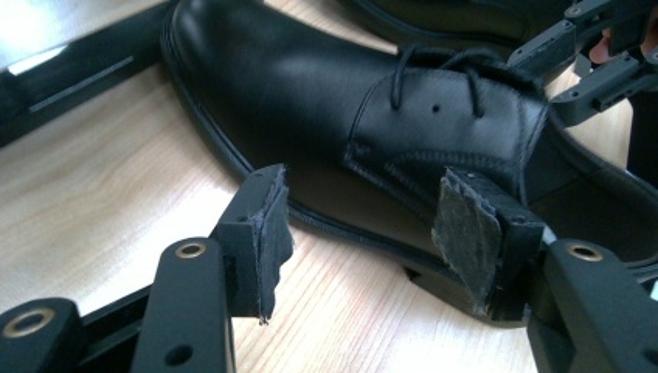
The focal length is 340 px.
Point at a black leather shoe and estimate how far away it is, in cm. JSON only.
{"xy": [368, 117], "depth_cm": 15.1}
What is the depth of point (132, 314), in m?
0.07
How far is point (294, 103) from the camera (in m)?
0.16
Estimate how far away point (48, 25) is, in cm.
19.7
